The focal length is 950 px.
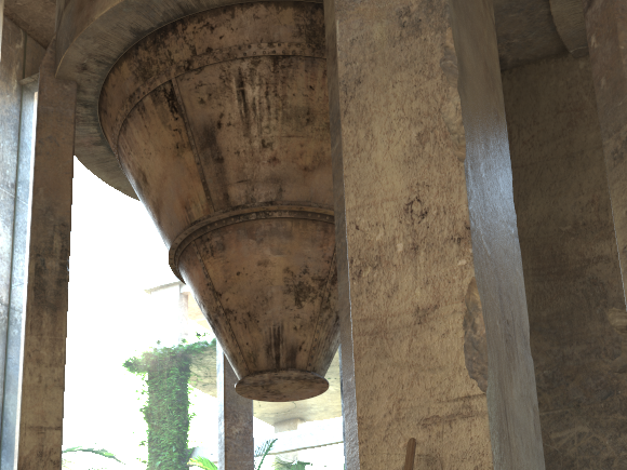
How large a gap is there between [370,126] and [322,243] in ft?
9.92

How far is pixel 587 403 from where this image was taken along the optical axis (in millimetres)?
7491

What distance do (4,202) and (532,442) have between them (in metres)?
11.4

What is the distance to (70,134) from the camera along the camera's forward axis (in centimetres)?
846

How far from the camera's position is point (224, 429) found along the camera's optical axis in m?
9.83

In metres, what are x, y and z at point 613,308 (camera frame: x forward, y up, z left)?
(7.73, -0.59, -2.40)

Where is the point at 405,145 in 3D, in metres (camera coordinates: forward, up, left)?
(4.92, 0.43, -0.46)

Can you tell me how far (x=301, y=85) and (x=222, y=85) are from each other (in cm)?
64

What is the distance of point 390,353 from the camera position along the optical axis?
176 inches

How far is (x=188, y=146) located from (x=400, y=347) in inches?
162

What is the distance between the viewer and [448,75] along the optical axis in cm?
500

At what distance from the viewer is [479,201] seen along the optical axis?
487 cm

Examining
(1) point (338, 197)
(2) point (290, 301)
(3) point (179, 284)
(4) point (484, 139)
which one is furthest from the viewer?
(3) point (179, 284)

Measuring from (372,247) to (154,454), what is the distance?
40.5 m

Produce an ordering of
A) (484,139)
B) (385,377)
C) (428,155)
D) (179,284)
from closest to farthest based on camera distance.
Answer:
(385,377) < (428,155) < (484,139) < (179,284)

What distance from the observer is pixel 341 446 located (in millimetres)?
23114

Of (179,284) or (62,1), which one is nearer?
(62,1)

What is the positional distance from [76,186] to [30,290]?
2003cm

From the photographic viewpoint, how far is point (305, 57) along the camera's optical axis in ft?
26.2

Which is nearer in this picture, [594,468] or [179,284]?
[594,468]

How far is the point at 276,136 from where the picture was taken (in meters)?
7.94

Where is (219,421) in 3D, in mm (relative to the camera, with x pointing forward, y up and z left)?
(10036, -1992, 1003)

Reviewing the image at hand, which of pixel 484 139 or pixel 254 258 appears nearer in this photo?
pixel 484 139
